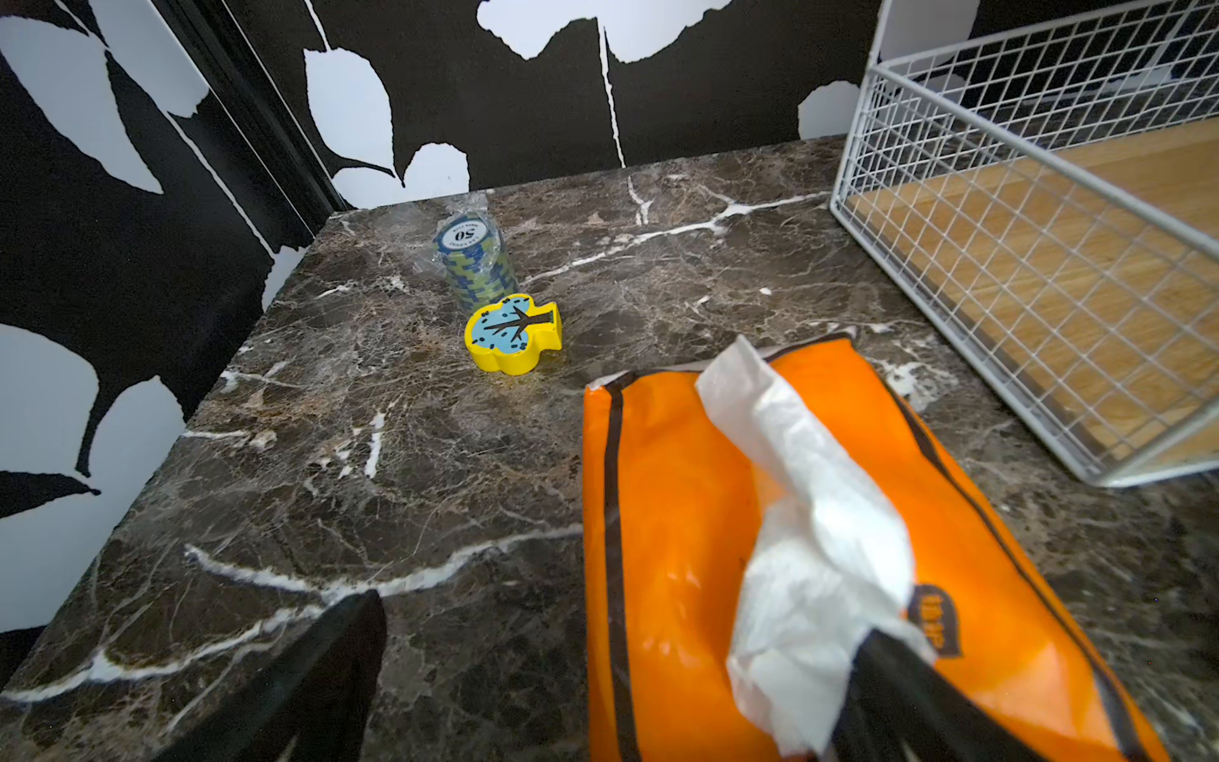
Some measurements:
Looking at the small yellow toy, how wide is it? Report lengths in metres. Use a full sentence. -> The small yellow toy is roughly 0.053 m across.
